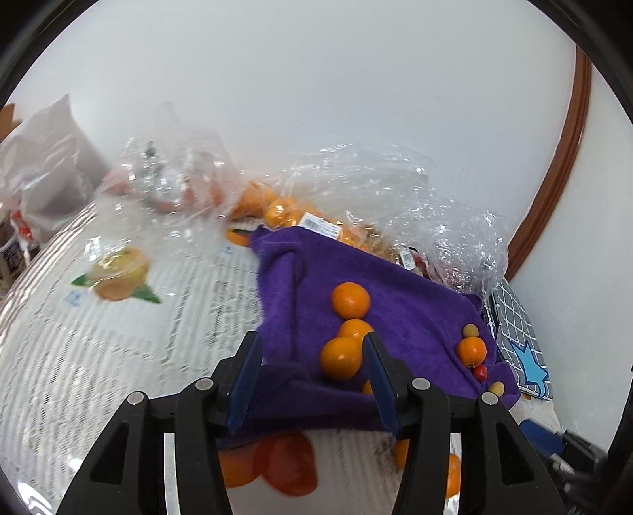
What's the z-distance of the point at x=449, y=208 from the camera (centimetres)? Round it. Approx. 38 cm.
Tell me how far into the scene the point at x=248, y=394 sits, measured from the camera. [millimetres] Approx. 84 mm.
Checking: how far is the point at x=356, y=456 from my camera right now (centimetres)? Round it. Approx. 14 cm.
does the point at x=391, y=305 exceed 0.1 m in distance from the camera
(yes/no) Yes.
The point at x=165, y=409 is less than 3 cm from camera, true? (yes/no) No.
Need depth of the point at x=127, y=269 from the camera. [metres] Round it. Approx. 0.17 m.
